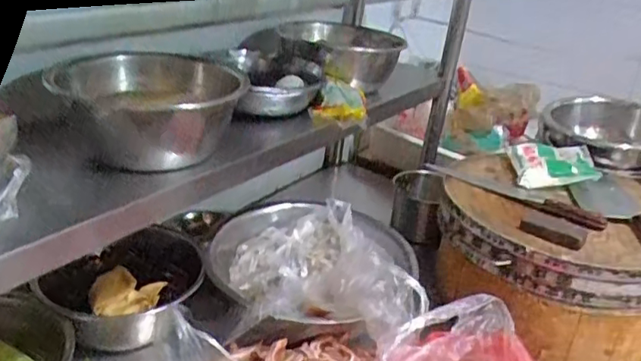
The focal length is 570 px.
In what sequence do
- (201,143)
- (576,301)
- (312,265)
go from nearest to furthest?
(201,143) → (576,301) → (312,265)

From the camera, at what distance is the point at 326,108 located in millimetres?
960

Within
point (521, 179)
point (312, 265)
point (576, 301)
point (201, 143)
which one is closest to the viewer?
point (201, 143)

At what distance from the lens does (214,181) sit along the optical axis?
789 millimetres

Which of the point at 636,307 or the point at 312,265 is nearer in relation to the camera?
the point at 636,307

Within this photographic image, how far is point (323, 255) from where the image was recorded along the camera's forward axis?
98.8 cm

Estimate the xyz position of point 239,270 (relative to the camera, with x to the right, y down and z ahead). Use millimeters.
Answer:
(-144, 160, 1014)

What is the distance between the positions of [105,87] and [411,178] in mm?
803

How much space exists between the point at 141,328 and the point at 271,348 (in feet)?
0.64

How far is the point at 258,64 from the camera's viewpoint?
1.05 metres

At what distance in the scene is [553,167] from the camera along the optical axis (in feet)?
3.59

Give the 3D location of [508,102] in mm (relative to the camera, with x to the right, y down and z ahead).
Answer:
(612, -253, 1852)

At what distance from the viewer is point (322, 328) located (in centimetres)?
80.7

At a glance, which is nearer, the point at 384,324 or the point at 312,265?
the point at 384,324

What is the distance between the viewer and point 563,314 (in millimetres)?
854

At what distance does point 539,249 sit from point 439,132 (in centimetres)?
89.7

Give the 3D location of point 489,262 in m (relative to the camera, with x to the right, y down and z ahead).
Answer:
(0.264, 0.128, 0.892)

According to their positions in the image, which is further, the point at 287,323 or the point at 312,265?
the point at 312,265

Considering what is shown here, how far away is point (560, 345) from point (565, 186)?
1.079ft

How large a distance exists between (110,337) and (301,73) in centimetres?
59.1

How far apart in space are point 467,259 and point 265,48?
62.9 centimetres

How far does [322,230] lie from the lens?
42.10 inches

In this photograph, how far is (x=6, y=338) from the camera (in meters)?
0.74
